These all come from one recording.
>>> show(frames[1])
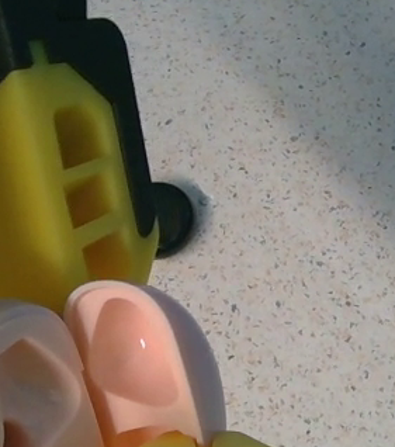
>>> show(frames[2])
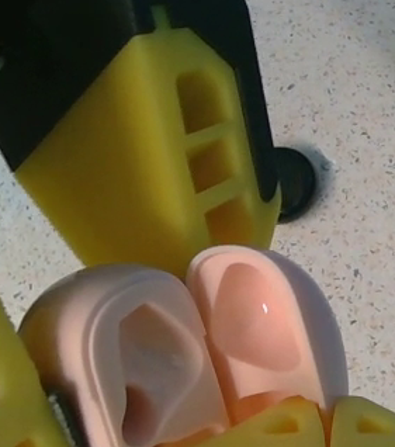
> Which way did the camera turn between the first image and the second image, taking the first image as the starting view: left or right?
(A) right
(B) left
B
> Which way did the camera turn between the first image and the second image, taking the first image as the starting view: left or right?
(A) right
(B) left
B
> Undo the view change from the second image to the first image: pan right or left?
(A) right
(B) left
B
